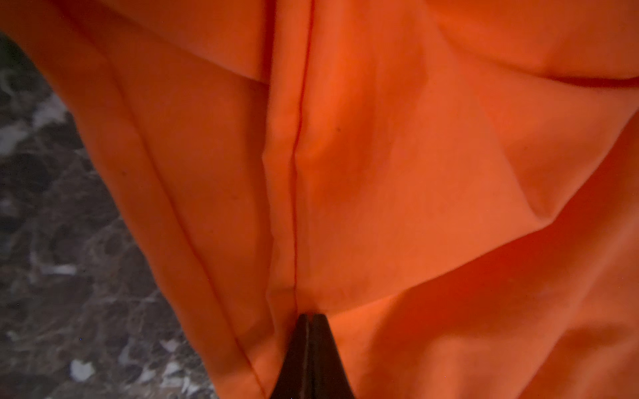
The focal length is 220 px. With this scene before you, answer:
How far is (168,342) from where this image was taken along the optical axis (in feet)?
0.32

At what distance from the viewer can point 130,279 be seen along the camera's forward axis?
0.09 metres

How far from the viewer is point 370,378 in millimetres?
110

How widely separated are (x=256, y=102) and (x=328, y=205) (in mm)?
46

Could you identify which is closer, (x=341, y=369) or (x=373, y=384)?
(x=341, y=369)

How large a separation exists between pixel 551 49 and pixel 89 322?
0.21 m

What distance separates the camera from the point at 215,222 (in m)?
0.09

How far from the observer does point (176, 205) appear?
0.09 meters

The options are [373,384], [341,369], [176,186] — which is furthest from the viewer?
[373,384]

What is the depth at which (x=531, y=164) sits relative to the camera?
0.09 m

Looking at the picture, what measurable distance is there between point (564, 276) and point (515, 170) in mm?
48

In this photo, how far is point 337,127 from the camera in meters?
0.08

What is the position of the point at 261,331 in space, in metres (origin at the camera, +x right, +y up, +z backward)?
(-0.023, -0.055, -0.098)

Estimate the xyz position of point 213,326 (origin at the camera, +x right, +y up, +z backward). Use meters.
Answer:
(-0.042, -0.050, -0.094)

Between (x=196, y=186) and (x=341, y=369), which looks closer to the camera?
(x=341, y=369)

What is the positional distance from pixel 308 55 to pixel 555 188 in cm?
11.3

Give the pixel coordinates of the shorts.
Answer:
(380,172)

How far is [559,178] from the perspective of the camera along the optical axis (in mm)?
95
